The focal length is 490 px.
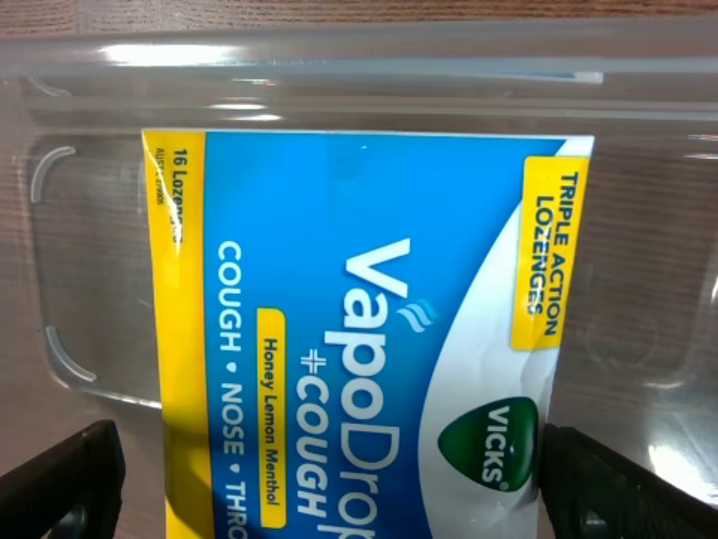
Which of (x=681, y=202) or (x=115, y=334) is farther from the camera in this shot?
(x=115, y=334)

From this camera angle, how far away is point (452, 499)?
93 mm

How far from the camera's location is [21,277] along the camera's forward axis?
0.669 feet

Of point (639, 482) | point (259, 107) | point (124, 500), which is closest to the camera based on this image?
point (639, 482)

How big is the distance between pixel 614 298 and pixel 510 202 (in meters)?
0.089

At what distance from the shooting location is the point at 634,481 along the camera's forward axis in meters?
0.069

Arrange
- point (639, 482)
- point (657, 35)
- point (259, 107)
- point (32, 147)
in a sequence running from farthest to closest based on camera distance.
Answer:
point (32, 147) → point (259, 107) → point (657, 35) → point (639, 482)

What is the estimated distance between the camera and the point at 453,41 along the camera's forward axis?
0.145 meters

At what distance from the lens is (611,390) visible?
0.156 metres

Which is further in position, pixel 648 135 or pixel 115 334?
pixel 115 334

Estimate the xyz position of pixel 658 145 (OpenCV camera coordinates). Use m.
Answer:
(0.085, -0.035, 0.139)

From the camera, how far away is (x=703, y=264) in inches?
5.62

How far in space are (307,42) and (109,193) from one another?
0.314 feet

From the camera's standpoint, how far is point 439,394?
89 mm

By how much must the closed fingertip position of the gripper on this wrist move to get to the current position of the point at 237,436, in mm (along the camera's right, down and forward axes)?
(-21, -1, 1)

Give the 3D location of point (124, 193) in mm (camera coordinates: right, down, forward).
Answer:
(-90, -29, 183)

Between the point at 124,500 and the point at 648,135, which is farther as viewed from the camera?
the point at 124,500

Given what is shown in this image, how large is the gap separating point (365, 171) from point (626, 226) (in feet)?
0.324

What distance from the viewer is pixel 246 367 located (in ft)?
0.305

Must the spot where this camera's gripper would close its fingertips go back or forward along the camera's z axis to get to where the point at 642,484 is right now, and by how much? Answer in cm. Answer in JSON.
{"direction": "back", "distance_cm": 2.6}

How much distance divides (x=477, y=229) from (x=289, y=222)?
1.31 inches

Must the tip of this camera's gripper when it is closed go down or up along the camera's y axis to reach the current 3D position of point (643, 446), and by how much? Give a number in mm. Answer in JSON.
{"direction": "down", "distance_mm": 23}

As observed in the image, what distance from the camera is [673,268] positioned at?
5.70 inches

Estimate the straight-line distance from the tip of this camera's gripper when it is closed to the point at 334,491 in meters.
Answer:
0.010

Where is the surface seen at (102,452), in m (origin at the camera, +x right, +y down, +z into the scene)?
(-0.046, 0.033, 0.084)

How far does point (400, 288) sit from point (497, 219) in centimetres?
2.0

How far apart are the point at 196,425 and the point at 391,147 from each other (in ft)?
0.219
